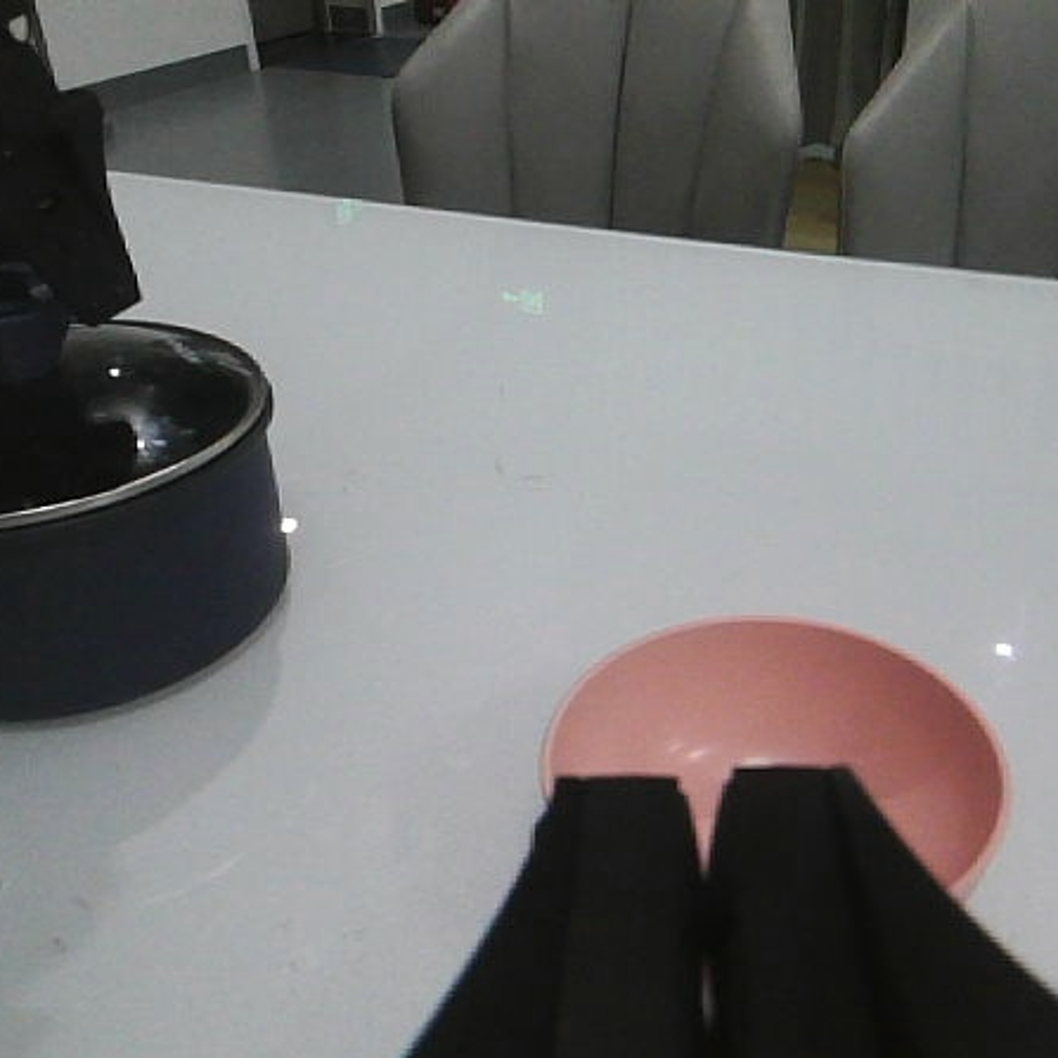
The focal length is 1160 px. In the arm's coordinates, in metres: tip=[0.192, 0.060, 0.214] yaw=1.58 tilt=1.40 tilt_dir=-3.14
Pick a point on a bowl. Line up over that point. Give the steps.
Bowl: at (701, 699)
Where the gripper would land: (706, 860)
Gap right in the image ≈ 0.001 m
Gap up in the image ≈ 0.230 m
Image right, in the arm's axes = (cos(yaw), sin(yaw)) = (cos(1.58), sin(1.58)) = (-0.009, 1.000)
Image up, in the arm's axes = (-sin(yaw), cos(yaw)) = (-1.000, -0.009)
Move = gap right · image right + gap up · image up = 0.001 · (-0.009, 1.000) + 0.230 · (-1.000, -0.009) = (-0.230, -0.001) m
Target = tip + move = (0.192, 0.060) + (-0.230, -0.001) = (-0.038, 0.059) m
Distance to move = √((-0.230)² + (-0.001)²) = 0.230 m
Lined up before the move (within 0.02 m)? 0.230 ≥ 0.02, so no
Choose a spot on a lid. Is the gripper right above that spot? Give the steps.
Lid: at (140, 403)
Where the gripper would land: (706, 860)
Gap right in the image ≈ -0.209 m
Gap up in the image ≈ 0.327 m
Image right, in the arm's axes = (cos(yaw), sin(yaw)) = (cos(1.58), sin(1.58)) = (-0.009, 1.000)
Image up, in the arm's axes = (-sin(yaw), cos(yaw)) = (-1.000, -0.009)
Move = gap right · image right + gap up · image up = -0.209 · (-0.009, 1.000) + 0.327 · (-1.000, -0.009) = (-0.325, -0.212) m
Target = tip + move = (0.192, 0.060) + (-0.325, -0.212) = (-0.133, -0.152) m
Distance to move = √((-0.325)² + (-0.212)²) = 0.388 m
Lined up (within 0.02 m)? 0.388 ≥ 0.02, so no
